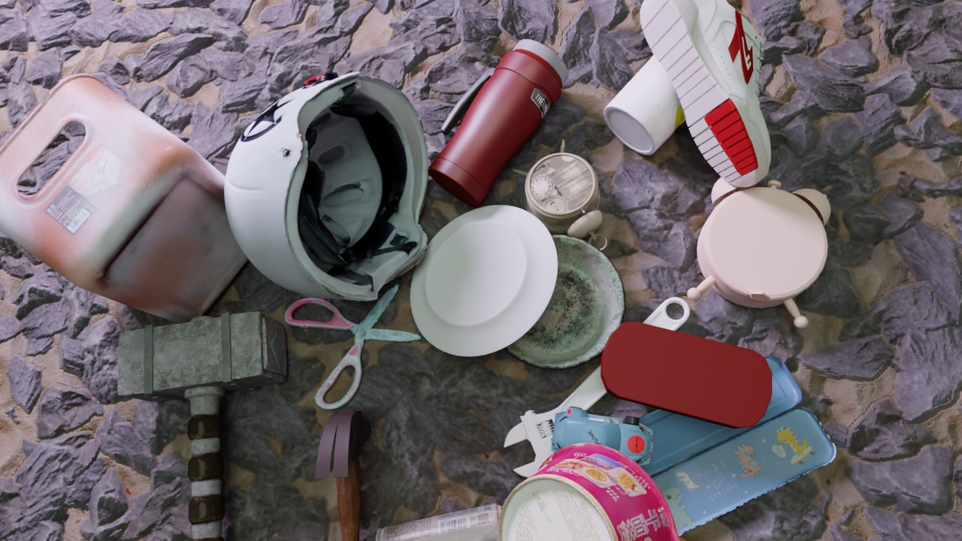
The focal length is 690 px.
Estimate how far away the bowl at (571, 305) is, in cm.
79.5
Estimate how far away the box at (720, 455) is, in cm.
74.4
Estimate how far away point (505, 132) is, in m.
0.81
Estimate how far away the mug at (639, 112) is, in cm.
82.7
